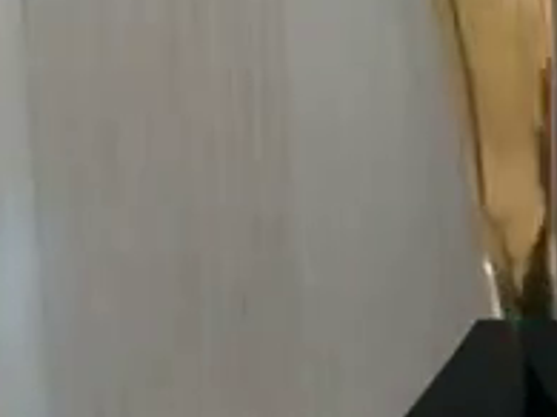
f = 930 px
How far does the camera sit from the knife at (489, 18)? 120 mm
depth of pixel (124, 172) 150 mm
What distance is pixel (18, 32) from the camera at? 157 mm
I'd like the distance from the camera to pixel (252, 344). 142 mm
